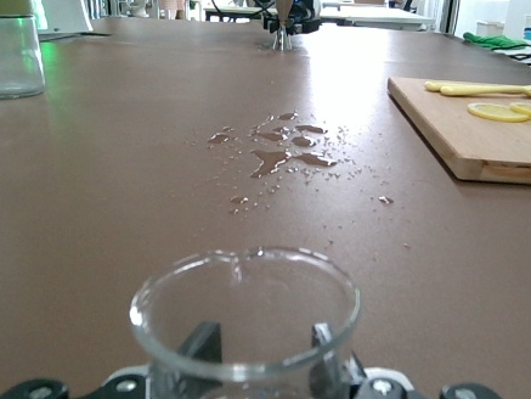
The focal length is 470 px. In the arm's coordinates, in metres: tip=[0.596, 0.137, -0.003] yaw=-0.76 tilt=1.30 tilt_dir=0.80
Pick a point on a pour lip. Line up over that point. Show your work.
Pour lip: pixel (236, 268)
Going straight down, the gripper lands at: (270, 346)
Gap right in the picture ~ -0.011 m
Gap up in the picture ~ -0.002 m
Picture right, in the arm's axes = (cos(yaw), sin(yaw)) = (cos(-0.76), sin(-0.76)) = (0.725, -0.689)
Picture up, in the arm's axes = (-sin(yaw), cos(yaw)) = (0.689, 0.725)
Move = gap right * picture right + gap up * picture up = -0.011 * (0.725, -0.689) + (-0.002) * (0.689, 0.725) = (-0.009, 0.006) m
Goal = tip + move = (0.596, 0.137) + (-0.009, 0.006) = (0.587, 0.143) m
Distance to move = sqrt((-0.009)**2 + 0.006**2) = 0.011 m
Lined up already (within 0.02 m)? 0.011 < 0.02, so yes
